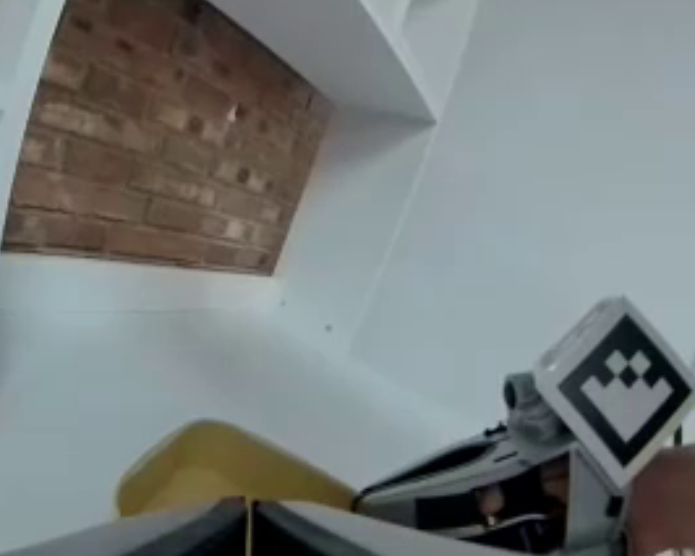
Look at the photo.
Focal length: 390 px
If you measured straight from the spot at pixel column 364, row 178 to the spot at pixel column 563, row 11 with a ruler, what would you get? Report lengths in cm. A rough figure will do.
Around 55 centimeters

Is the spot at pixel column 544, row 100 more in the foreground than the spot at pixel column 158, row 309?
No

Is the spot at pixel column 14, row 207 more than 30 centimeters from where the picture was taken?
Yes

I'm wondering how far the spot at pixel column 254, row 458 is from the spot at pixel column 158, row 309. Report lengths in cm. A rough figure will do.
Around 49 centimeters

Looking at this photo, is the spot at pixel column 364, row 178 farther from the camera than the spot at pixel column 254, row 458?
Yes

Report the depth value at the spot at pixel column 563, row 11. Report lengths in cm. A rough figure will do.
Around 71 centimeters

the spot at pixel column 348, row 330 further than 100 centimeters from cam
No

Tell me how far it is between the spot at pixel column 348, row 330 and the spot at pixel column 14, row 207. Report lengths in cm. A rough figure will do.
Around 67 centimeters

